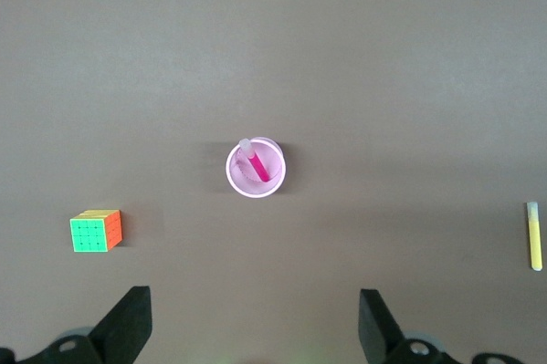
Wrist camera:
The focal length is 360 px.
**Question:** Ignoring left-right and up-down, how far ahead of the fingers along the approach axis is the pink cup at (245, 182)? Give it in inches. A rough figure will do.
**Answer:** 17 inches.

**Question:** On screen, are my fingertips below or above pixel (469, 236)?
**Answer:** Below.

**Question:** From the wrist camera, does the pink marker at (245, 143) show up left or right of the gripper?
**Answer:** Left.

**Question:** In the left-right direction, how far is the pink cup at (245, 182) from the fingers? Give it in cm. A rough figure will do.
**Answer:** Left by 5 centimeters.

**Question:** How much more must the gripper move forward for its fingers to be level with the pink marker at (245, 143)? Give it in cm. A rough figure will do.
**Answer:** 38 centimeters.

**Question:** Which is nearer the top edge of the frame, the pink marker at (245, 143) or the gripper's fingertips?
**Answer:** The pink marker at (245, 143).

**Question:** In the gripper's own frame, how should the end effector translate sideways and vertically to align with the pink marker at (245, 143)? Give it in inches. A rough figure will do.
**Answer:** Left by 2 inches and up by 3 inches.

